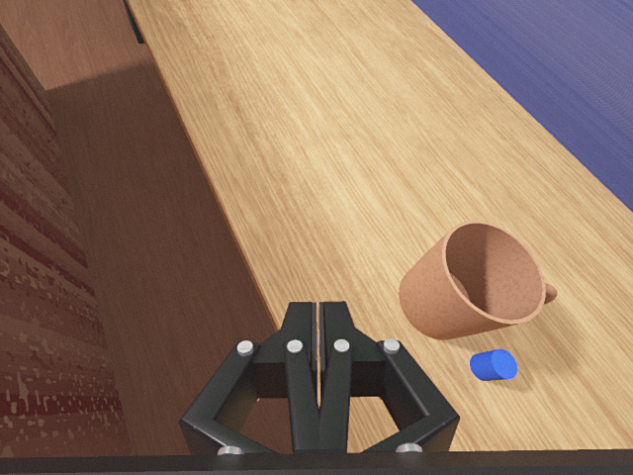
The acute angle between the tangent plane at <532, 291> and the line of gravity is 1°.
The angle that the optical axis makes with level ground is 60°.
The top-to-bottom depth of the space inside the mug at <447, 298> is 9.4 cm.
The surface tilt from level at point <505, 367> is 0°.
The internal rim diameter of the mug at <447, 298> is 9.0 cm.
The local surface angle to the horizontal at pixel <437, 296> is 88°.
